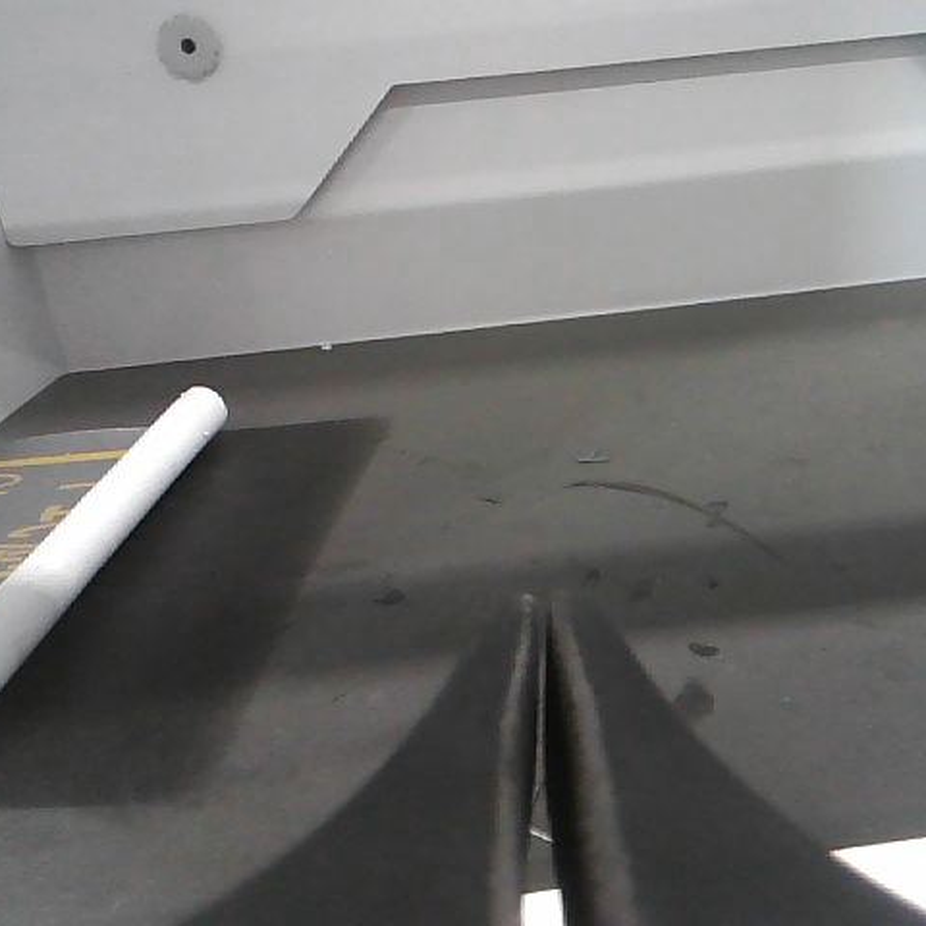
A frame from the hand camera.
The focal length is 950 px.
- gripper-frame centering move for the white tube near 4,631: left: 9.4 inches / down: 7.0 inches
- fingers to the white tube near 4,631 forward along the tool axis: 10.7 inches
